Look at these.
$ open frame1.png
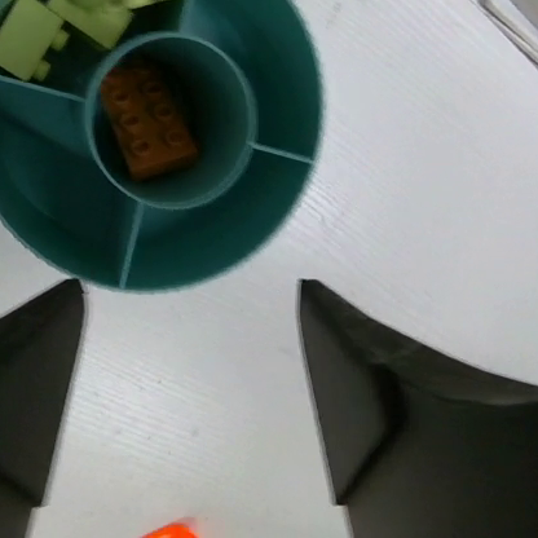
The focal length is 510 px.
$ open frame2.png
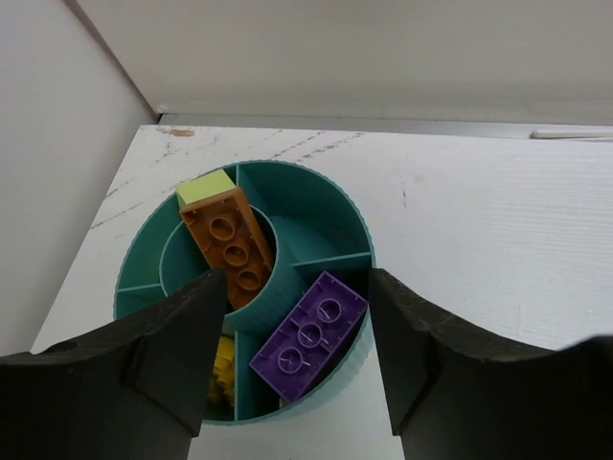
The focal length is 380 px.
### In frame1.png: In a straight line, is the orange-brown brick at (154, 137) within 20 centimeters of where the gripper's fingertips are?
yep

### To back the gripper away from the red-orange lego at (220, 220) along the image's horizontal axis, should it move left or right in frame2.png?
right

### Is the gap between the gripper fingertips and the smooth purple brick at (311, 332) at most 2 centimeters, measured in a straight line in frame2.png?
nope

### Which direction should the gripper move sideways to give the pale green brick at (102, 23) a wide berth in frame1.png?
right

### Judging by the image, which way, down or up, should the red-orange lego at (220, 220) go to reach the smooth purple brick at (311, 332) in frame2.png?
down

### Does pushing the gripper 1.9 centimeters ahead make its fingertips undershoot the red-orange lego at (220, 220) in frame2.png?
yep

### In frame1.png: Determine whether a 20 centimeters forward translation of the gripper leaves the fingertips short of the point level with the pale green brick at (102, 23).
nope

